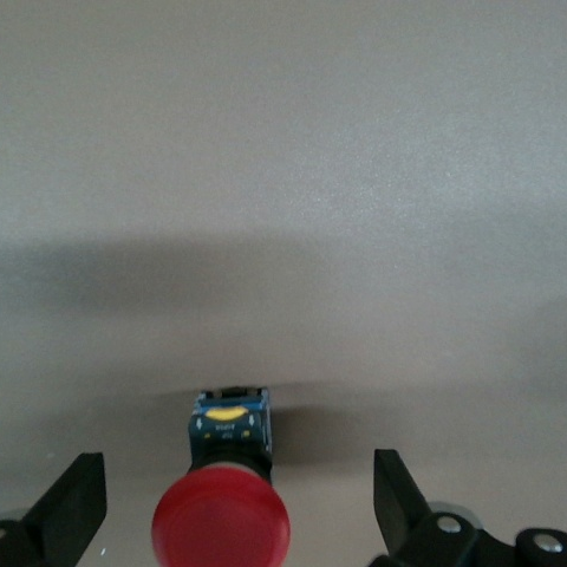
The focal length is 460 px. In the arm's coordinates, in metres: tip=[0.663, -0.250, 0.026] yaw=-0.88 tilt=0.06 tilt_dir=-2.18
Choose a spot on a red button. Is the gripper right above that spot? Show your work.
Red button: at (221, 516)
Going straight down, the gripper lands at: (241, 461)
Offset right in the image ≈ -0.004 m
Offset up in the image ≈ 0.003 m
Image right, in the arm's axes = (cos(yaw), sin(yaw)) = (cos(-0.88), sin(-0.88)) = (0.637, -0.771)
Image up, in the arm's axes = (-sin(yaw), cos(yaw)) = (0.771, 0.637)
Move = offset right × image right + offset up × image up = -0.004 × (0.637, -0.771) + 0.003 × (0.771, 0.637) = (0.000, 0.005) m
New position = tip + move = (0.663, -0.250) + (0.000, 0.005) = (0.663, -0.245) m
Length of the move = √(0.000² + 0.005²) = 0.005 m
Lined up (within 0.02 m)? 0.005 < 0.02, so yes
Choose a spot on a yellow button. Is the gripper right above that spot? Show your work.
Yellow button: at (221, 414)
Going straight down, the gripper lands at: (241, 461)
Offset right in the image ≈ -0.008 m
Offset up in the image ≈ 0.014 m
Image right, in the arm's axes = (cos(yaw), sin(yaw)) = (cos(-0.88), sin(-0.88)) = (0.637, -0.771)
Image up, in the arm's axes = (-sin(yaw), cos(yaw)) = (0.771, 0.637)
Move = offset right × image right + offset up × image up = -0.008 × (0.637, -0.771) + 0.014 × (0.771, 0.637) = (0.006, 0.015) m
New position = tip + move = (0.663, -0.250) + (0.006, 0.015) = (0.669, -0.235) m
Length of the move = √(0.006² + 0.015²) = 0.016 m
Lined up (within 0.02 m)? 0.016 < 0.02, so yes
